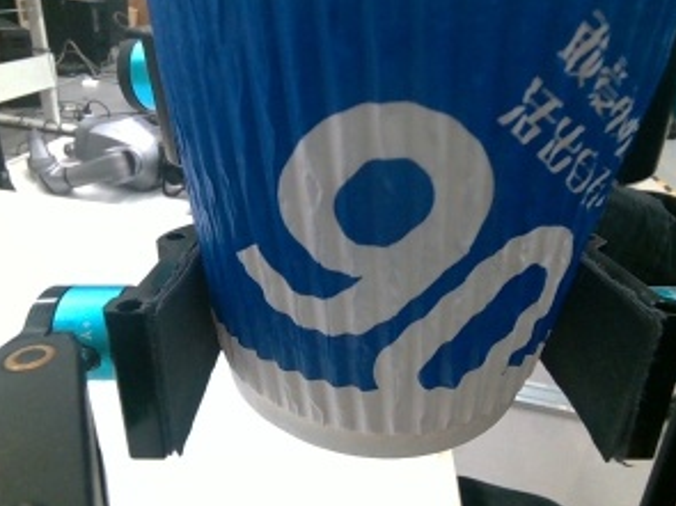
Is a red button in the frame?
no
please estimate depth for pixel 283,468
Report lengths in cm.
30.4 cm
Locate the cup and estimate the distance from the camera (cm).
381,202, 5.7 cm
